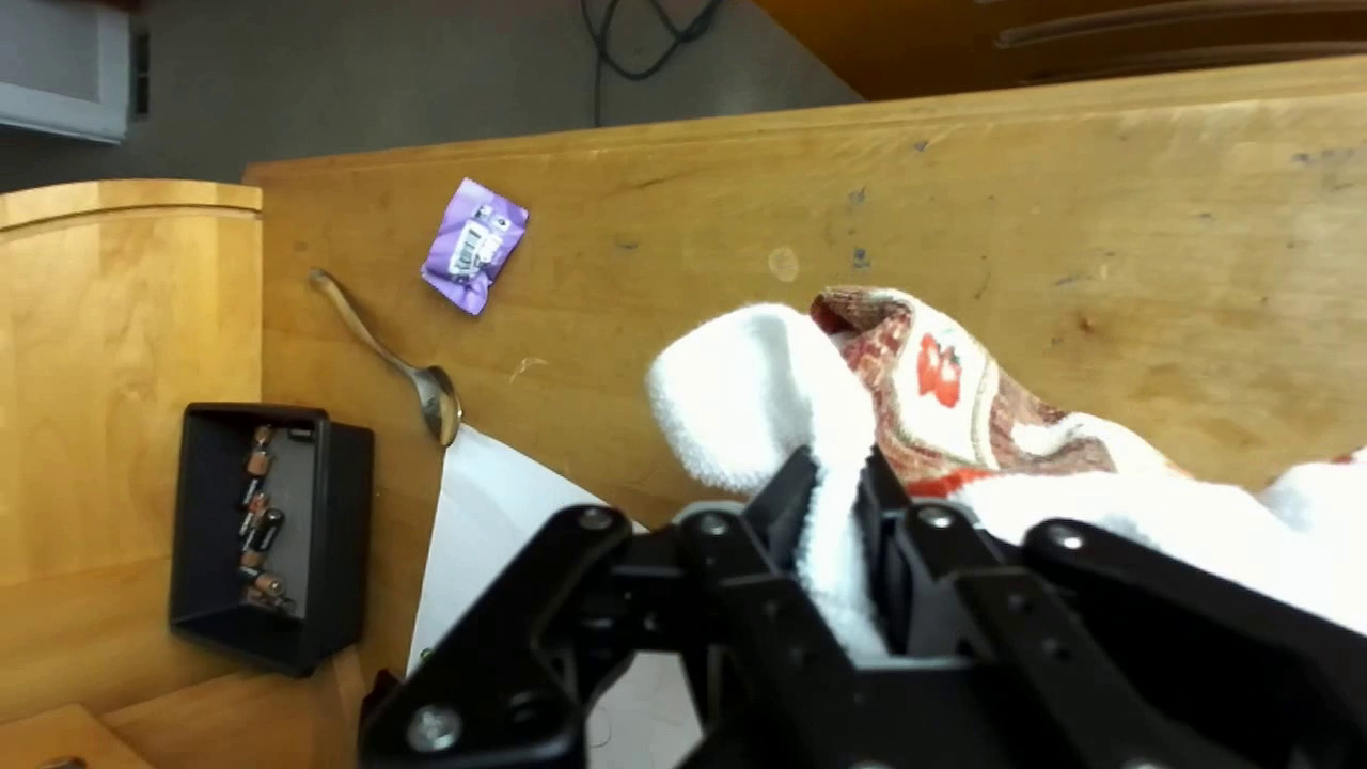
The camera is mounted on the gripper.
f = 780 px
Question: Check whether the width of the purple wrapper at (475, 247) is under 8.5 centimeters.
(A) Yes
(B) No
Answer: (A) Yes

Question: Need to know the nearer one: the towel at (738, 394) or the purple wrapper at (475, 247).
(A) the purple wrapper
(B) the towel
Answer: (B) the towel

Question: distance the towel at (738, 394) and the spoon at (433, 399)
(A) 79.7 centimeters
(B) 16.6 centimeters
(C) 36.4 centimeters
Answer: (C) 36.4 centimeters

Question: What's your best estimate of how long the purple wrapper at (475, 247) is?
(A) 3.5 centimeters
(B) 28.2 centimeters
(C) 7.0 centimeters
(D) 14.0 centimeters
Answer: (C) 7.0 centimeters

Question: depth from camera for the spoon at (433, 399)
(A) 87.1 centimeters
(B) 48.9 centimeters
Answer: (B) 48.9 centimeters

